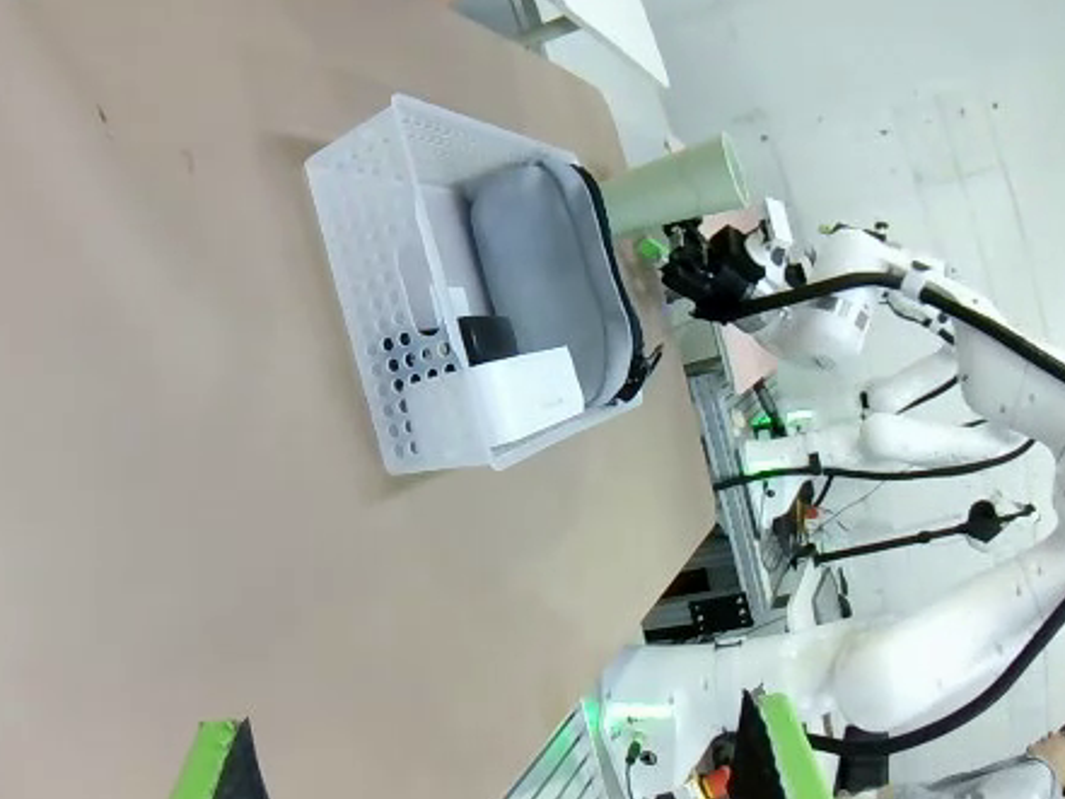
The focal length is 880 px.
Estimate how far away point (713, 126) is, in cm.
277.4
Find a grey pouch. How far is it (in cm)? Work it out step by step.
Location: (539, 216)
Edges: (515, 168), (604, 405)
Span in pixels = √((604 - 515)² + (405 - 168)²) = 253 px
Actual span ≈ 18.8 cm
Distance from the camera = focal length · actual span / span in pixels = 880 · 18.8 / 253 = 65.4 cm
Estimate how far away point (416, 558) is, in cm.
51.3
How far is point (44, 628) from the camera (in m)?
0.301
